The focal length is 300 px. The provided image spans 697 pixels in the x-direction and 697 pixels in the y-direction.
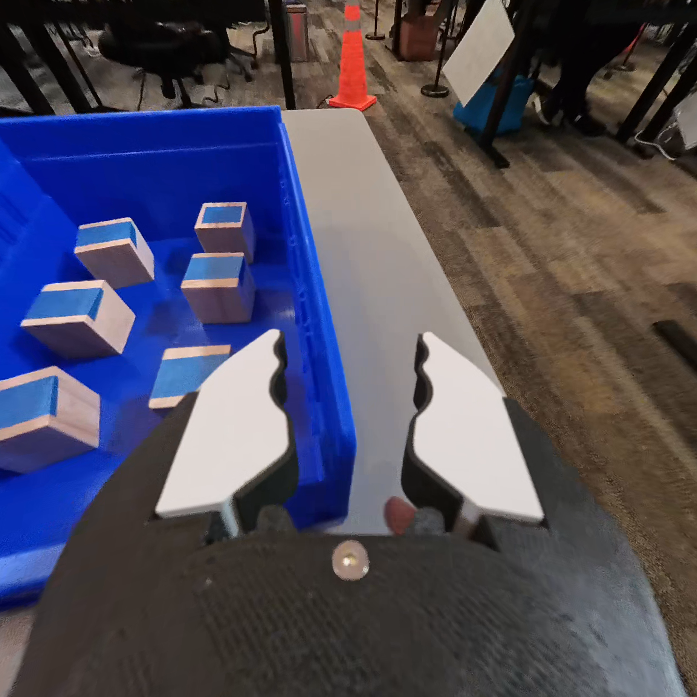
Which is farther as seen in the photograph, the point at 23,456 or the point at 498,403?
the point at 23,456

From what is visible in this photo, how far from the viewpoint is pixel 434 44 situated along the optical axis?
317.6 cm

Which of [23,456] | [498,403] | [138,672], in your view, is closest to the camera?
[138,672]

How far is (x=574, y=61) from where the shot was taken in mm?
1821

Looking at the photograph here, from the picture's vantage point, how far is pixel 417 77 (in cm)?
292.7

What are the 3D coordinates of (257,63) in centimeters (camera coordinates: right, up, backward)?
(-90.1, 281.1, -305.2)

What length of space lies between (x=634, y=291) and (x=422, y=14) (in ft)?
12.734

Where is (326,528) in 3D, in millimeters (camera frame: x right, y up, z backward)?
(-12, -99, -166)

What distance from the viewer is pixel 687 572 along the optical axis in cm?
71.8

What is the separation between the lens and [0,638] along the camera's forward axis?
0.139 m

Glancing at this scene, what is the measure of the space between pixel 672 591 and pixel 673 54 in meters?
2.776

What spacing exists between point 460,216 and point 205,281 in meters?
1.649

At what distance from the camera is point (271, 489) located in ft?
0.230

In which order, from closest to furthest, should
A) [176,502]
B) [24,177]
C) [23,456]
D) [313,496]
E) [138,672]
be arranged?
1. [138,672]
2. [176,502]
3. [313,496]
4. [23,456]
5. [24,177]

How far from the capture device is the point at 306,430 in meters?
0.197

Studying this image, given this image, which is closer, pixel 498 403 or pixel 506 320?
pixel 498 403

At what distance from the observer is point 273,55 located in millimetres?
3259

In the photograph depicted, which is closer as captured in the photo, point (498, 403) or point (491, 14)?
point (498, 403)

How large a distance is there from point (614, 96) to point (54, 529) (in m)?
4.218

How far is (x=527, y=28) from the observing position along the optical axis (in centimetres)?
155.2

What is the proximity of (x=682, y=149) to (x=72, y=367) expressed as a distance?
3272 mm

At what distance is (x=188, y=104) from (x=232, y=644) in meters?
2.536

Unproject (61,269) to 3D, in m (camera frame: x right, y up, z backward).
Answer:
(-0.236, 0.064, -0.254)
